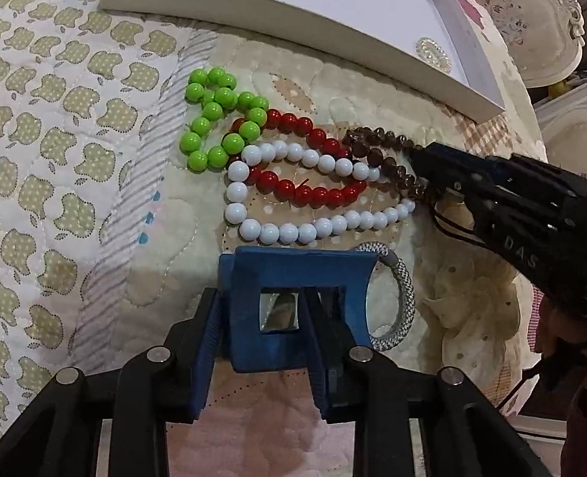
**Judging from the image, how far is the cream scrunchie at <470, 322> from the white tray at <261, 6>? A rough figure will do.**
approx. 21 centimeters

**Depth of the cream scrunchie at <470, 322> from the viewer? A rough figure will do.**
approx. 15 centimeters

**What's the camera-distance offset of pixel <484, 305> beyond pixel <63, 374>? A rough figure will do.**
approx. 9 centimeters

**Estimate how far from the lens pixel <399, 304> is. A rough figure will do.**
approx. 17 centimeters

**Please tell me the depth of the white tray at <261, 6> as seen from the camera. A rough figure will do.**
approx. 13 centimeters

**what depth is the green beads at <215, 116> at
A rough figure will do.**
approx. 13 centimeters

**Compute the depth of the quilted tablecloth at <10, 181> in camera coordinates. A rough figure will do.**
approx. 9 centimeters

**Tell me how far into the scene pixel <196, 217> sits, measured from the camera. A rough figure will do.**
approx. 13 centimeters

